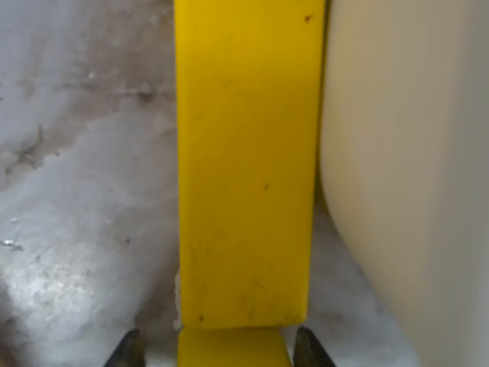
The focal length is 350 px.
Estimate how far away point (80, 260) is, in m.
0.090
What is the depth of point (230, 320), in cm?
8.0
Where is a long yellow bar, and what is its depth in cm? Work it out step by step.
Pixel: (249, 81)
Edge pixels: (177, 88), (319, 88)
Span in pixels = 319 - 177 = 142 px
Physical span ≈ 2.8 cm
Distance from the camera = focal length · physical span / span in pixels = 350 · 2.8 / 142 = 6.9 cm
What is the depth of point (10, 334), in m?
0.093
